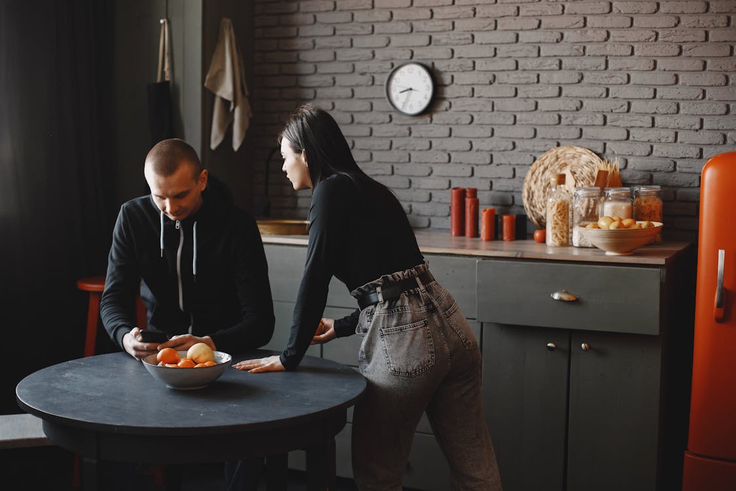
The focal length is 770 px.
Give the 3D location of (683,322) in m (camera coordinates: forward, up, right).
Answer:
(3.48, -0.35, 1.42)

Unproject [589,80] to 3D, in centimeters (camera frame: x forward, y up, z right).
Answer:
(365, 78, 104)

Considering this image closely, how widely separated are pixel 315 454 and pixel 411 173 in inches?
91.4

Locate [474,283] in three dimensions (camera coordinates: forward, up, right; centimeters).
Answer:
(317, -16, 44)

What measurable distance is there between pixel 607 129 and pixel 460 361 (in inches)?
75.1

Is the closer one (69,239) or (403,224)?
(403,224)

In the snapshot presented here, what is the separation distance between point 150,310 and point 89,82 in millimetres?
1609

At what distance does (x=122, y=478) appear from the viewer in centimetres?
347

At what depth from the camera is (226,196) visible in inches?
103

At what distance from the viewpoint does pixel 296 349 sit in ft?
6.95

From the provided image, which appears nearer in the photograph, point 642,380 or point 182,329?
point 182,329

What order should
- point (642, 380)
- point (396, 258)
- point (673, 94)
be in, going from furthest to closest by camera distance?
point (673, 94) → point (642, 380) → point (396, 258)

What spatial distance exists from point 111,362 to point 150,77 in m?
2.03

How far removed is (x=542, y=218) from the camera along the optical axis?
143 inches

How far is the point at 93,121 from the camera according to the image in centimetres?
369

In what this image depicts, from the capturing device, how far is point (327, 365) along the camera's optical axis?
2252mm

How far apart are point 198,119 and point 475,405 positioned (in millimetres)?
2247

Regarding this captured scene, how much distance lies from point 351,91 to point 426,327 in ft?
7.38

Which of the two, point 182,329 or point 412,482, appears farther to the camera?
point 412,482

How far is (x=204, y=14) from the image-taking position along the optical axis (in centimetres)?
381

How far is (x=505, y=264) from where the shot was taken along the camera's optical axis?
10.1ft

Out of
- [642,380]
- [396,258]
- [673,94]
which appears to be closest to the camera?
[396,258]

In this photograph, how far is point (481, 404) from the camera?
2.27 m
